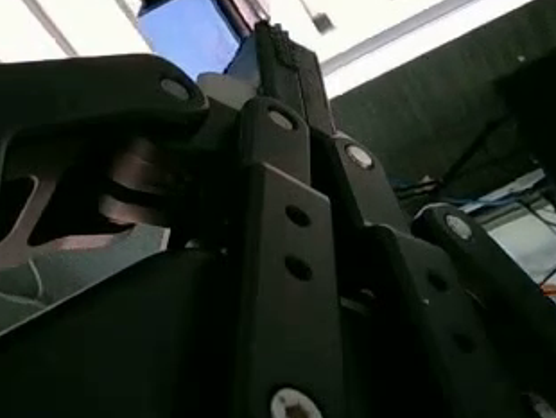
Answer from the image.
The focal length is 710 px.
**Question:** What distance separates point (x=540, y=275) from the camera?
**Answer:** 4.9 feet.

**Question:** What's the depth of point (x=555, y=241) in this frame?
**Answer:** 4.7 feet.

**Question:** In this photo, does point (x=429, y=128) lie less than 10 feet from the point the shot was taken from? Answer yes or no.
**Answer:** Yes.

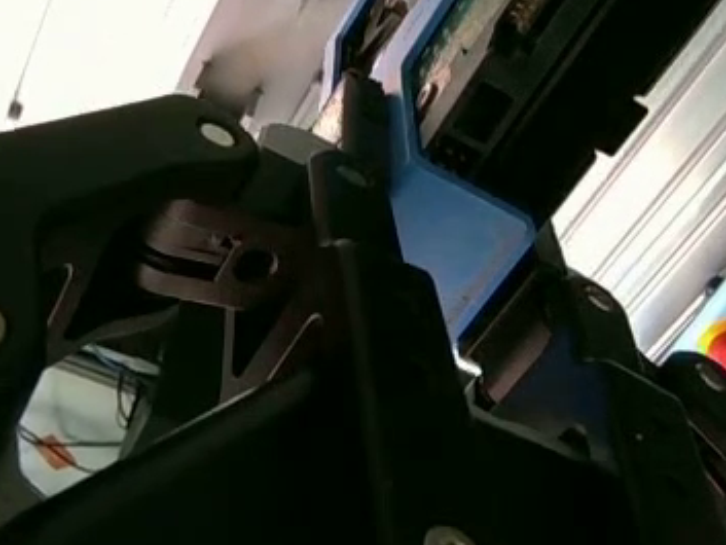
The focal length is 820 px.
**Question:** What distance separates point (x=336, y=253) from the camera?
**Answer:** 0.3 feet.

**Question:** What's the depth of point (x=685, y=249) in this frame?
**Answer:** 1.9 feet.

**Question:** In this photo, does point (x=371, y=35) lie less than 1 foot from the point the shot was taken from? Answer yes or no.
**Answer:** Yes.

